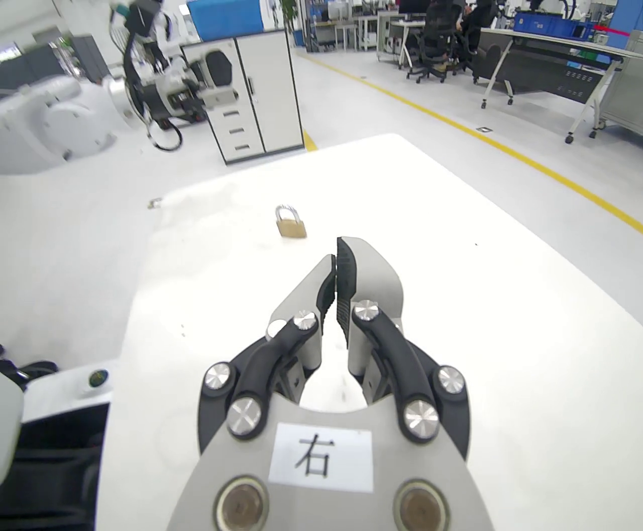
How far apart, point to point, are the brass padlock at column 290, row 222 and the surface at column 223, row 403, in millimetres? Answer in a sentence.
distance from the brass padlock at column 290, row 222 to the surface at column 223, row 403 is roughly 326 mm
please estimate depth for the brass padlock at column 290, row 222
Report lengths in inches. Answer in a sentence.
Relative to the camera, the brass padlock at column 290, row 222 sits at a depth of 15 in.
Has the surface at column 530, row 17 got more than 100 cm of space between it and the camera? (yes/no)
yes
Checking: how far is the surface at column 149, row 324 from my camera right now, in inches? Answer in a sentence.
The surface at column 149, row 324 has a depth from the camera of 13 in.
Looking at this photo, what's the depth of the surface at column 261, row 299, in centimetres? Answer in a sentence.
The surface at column 261, row 299 sits 32 cm from the camera.
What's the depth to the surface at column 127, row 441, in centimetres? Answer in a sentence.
The surface at column 127, row 441 is at a depth of 23 cm.
